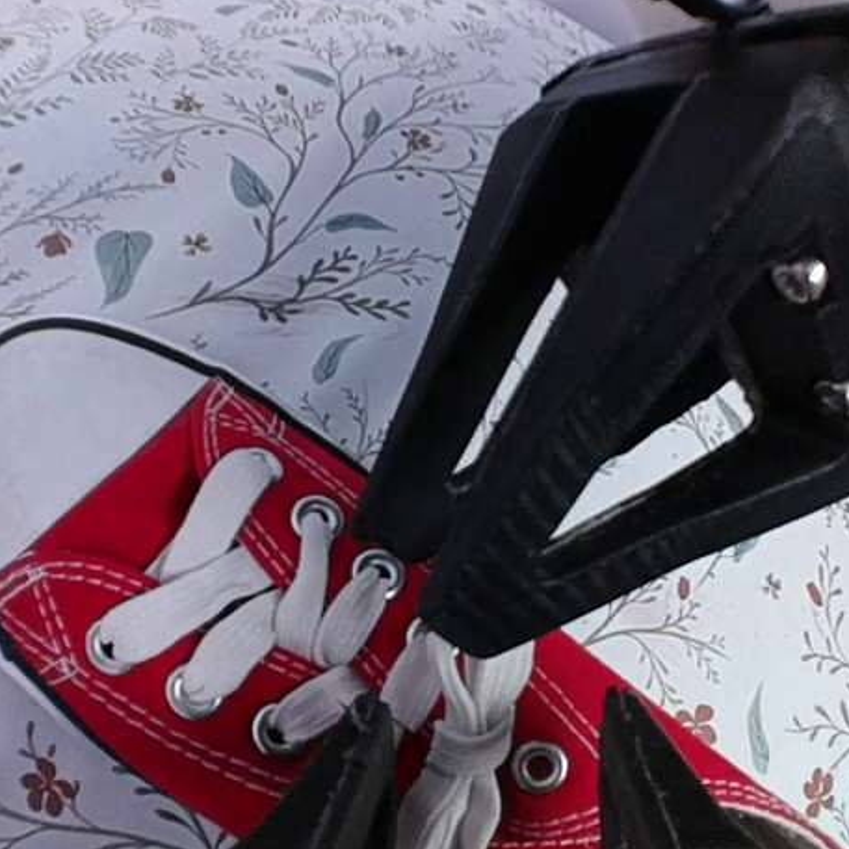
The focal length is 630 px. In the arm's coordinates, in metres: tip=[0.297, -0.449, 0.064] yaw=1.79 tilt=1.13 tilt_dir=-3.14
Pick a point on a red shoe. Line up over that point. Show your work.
Red shoe: at (164, 576)
Going straight down, the gripper lands at: (495, 721)
Error right in the picture ≈ -0.057 m
Error up in the picture ≈ 0.020 m
Picture right, in the arm's axes = (cos(yaw), sin(yaw)) = (cos(1.79), sin(1.79)) = (-0.217, 0.976)
Picture up, in the arm's axes = (-sin(yaw), cos(yaw)) = (-0.976, -0.217)
Move = error right * picture right + error up * picture up = -0.057 * (-0.217, 0.976) + 0.020 * (-0.976, -0.217) = (-0.007, -0.060) m
Target = tip + move = (0.297, -0.449) + (-0.007, -0.060) = (0.290, -0.509) m
Distance to move = sqrt((-0.007)^2 + (-0.060)^2) = 0.060 m
Lined up already (within 0.02 m)? 0.060 >= 0.02, so no
